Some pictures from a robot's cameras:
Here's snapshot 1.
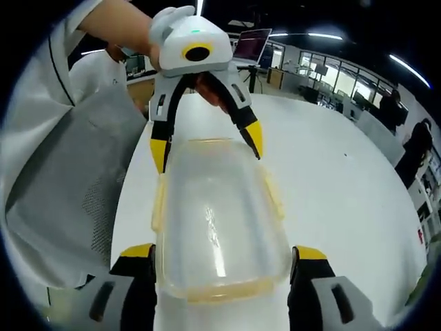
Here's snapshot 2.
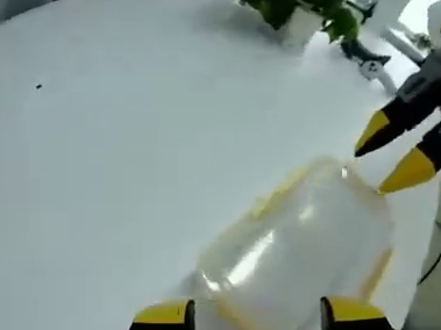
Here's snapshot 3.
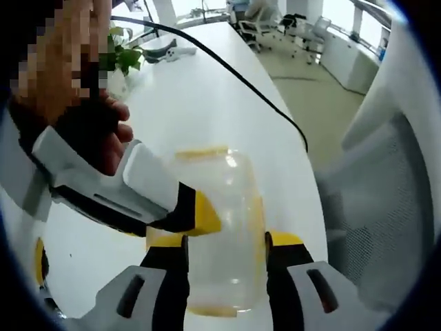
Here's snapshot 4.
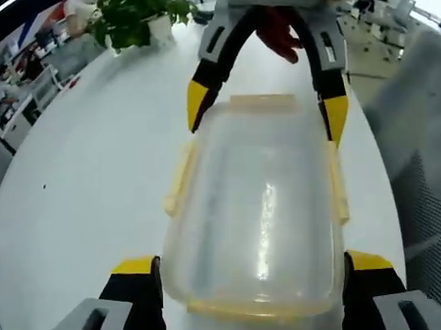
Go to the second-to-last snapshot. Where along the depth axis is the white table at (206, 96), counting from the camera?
I'd estimate 318 millimetres.
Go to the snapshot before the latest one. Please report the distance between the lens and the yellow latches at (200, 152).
I'd estimate 249 millimetres.
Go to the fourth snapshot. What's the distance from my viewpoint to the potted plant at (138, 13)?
444 millimetres or so.
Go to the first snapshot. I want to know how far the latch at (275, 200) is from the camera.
About 138 millimetres from the camera.
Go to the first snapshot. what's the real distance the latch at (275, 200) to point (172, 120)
I'd say 152 millimetres.
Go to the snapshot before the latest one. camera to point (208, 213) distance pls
Around 98 millimetres.
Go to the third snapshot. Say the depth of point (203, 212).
It's roughly 93 millimetres from the lens.
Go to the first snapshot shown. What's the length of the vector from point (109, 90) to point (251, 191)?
I get 421 millimetres.
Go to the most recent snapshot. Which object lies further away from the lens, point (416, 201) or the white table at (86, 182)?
the white table at (86, 182)
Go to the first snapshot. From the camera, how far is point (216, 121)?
Maybe 384 millimetres.
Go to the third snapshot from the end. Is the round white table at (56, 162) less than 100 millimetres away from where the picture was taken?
Nope.
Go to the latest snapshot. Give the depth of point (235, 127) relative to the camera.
Around 236 millimetres.
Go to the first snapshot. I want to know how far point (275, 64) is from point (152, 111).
It comes to 6038 millimetres.
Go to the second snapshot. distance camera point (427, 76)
Somewhere near 152 millimetres.
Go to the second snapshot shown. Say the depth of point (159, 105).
I'd estimate 332 millimetres.
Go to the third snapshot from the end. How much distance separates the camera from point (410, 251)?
About 259 millimetres from the camera.
